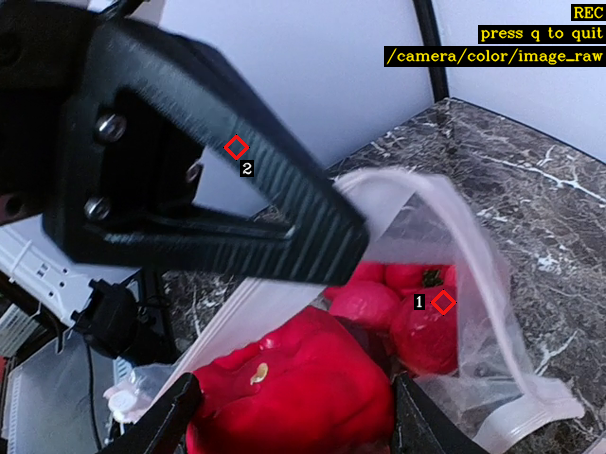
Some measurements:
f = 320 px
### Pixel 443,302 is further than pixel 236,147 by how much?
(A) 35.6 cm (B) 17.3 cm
(B) 17.3 cm

